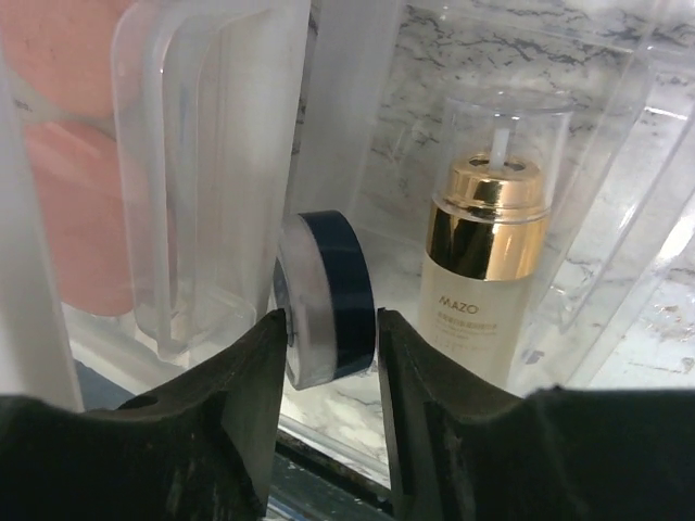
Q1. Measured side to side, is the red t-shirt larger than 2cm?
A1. I can't see the red t-shirt here.

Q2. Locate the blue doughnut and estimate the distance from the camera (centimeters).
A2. I can't find the blue doughnut in this picture.

Q3. Find a gold-collared pump bottle and give the pixel.
A3. (478, 271)

